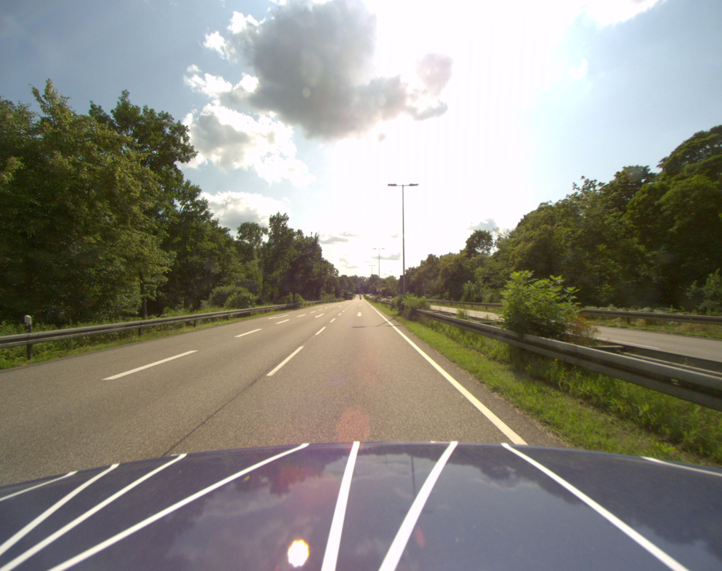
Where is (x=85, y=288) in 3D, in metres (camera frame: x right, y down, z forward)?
(-13.72, 0.19, 14.12)

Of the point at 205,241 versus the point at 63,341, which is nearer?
the point at 63,341

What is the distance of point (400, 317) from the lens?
19467 mm

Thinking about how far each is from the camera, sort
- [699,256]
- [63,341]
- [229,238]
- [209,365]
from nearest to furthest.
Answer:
1. [209,365]
2. [63,341]
3. [699,256]
4. [229,238]

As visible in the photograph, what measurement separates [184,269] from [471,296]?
3926cm

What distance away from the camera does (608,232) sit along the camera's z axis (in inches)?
1102

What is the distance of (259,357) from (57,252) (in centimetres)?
998

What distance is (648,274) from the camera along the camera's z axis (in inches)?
1111

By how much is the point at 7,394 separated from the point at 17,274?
9.20 metres

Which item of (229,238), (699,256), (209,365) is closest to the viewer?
(209,365)

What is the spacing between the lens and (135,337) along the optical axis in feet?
41.7

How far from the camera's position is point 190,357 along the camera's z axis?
8563mm

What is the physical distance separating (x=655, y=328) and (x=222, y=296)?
108 ft

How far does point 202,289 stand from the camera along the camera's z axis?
40.9 metres

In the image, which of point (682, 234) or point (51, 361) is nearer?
point (51, 361)

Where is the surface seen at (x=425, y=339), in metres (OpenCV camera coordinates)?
(2.17, 1.84, 9.80)

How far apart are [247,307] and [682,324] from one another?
26.1 m

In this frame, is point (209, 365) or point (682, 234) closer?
point (209, 365)

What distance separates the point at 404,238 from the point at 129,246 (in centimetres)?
1713

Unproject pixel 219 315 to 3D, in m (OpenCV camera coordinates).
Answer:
(-9.15, 1.93, 18.35)

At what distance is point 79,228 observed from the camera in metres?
10.8

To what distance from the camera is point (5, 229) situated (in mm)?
9300

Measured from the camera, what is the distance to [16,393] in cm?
556
